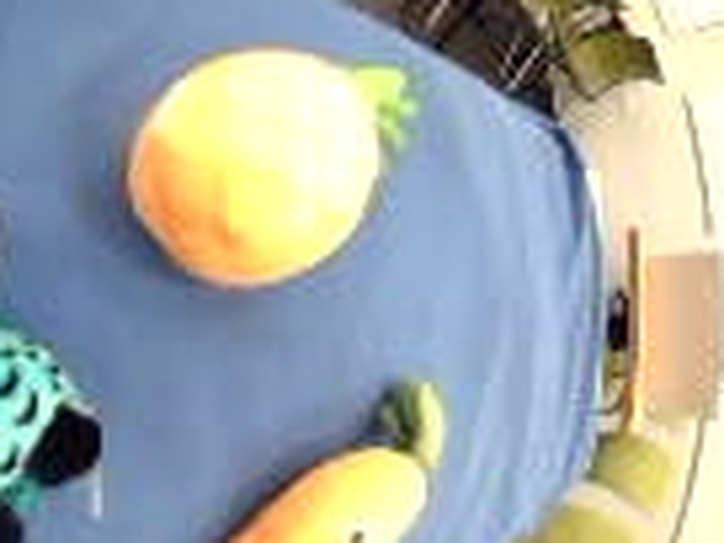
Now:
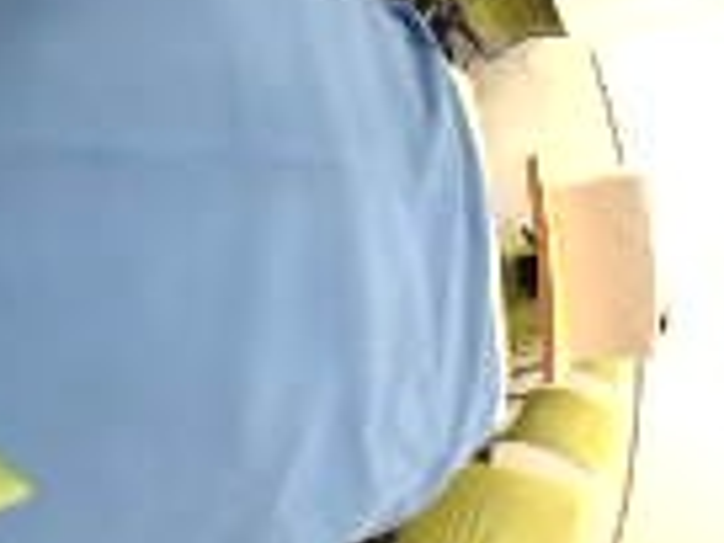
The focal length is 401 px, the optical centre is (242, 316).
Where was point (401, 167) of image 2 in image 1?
[556, 285]
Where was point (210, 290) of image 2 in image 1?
[461, 402]
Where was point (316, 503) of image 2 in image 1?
[482, 531]
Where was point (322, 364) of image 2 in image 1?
[501, 441]
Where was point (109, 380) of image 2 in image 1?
hidden
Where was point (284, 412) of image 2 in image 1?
[480, 474]
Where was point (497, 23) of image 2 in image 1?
[598, 67]
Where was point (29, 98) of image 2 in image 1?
[392, 287]
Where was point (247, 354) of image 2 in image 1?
[470, 440]
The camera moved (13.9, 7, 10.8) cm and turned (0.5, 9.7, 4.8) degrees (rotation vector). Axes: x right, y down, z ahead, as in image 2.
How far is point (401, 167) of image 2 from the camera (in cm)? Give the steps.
Same point in image 1: (556, 285)
Lens distortion: too large to triangulate
Depth by eye ≈ 31.3 cm
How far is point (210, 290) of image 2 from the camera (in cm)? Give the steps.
Same point in image 1: (461, 402)
Lens distortion: too large to triangulate
Depth by eye ≈ 19.7 cm
